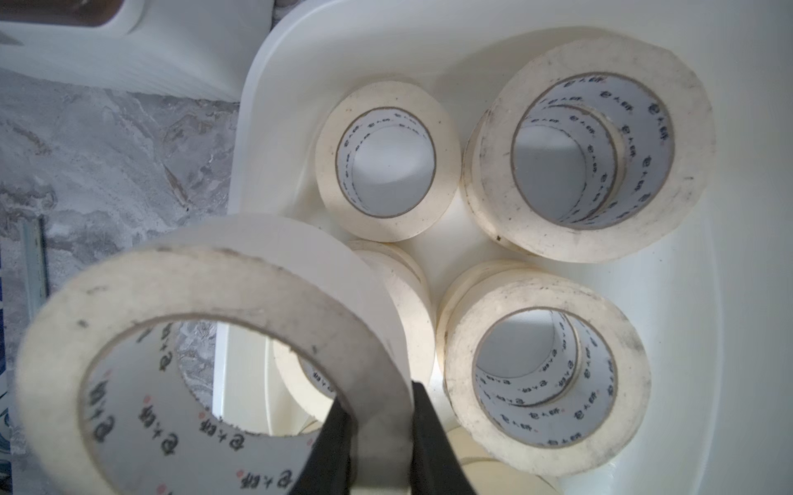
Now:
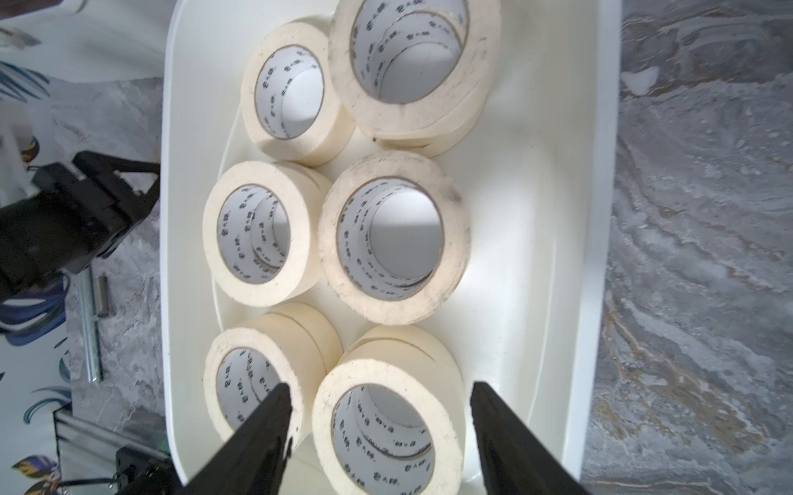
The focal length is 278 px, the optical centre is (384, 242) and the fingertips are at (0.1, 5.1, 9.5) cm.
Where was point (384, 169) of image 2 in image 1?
[546, 299]
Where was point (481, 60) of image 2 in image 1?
[684, 201]
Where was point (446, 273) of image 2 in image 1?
[616, 427]
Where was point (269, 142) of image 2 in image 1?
[349, 212]
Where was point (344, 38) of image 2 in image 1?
[505, 136]
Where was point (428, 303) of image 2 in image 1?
[590, 457]
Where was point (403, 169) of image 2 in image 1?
[571, 303]
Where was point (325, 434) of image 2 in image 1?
out of view
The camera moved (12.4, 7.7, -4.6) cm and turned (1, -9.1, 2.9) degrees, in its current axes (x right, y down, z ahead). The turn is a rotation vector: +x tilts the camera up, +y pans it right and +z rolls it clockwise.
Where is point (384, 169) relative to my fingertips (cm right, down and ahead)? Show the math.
Match in image 1: (546, 299)
Lens distortion: small
Corrected for the turn = (546, 299) rotated by (-1, 9.1, -2.9) degrees = (616, 301)
Shift in x = 616 - 384 = 232 px
Pixels from centre = 616 - 384 = 232 px
Depth = (focal length * move right - pixels from centre * move ahead) / shift = (278 * 12.4 - 232 * (-4.6)) / 232 = (3447.2 - (-1067.2)) / 232 = 4514.4 / 232 = 19.5 cm
Right of the camera ~ 0.0 cm
Down from the camera ~ -4.8 cm
From the fingertips = (right, down, depth) - fingertips = (0.0, -4.8, 19.5) - (0.1, 5.1, 9.5) = (-0.1, -9.9, 10.0) cm
Between the fingers? no
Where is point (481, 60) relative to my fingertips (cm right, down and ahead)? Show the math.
Match in image 1: (684, 201)
Lens distortion: small
Corrected for the turn = (684, 201) rotated by (-1, 9.1, -2.9) degrees = (796, 178)
Shift in x = 796 - 481 = 315 px
Pixels from centre = 796 - 384 = 412 px
Depth = (focal length * move right - pixels from centre * move ahead) / shift = (278 * 12.4 - 412 * (-4.6)) / 315 = (3447.2 - (-1895.2)) / 315 = 5342.4 / 315 = 17.0 cm
Right of the camera ~ 6.0 cm
Down from the camera ~ -10.4 cm
From the fingertips = (right, down, depth) - fingertips = (6.0, -10.4, 17.0) - (0.1, 5.1, 9.5) = (5.9, -15.5, 7.5) cm
Between the fingers? no
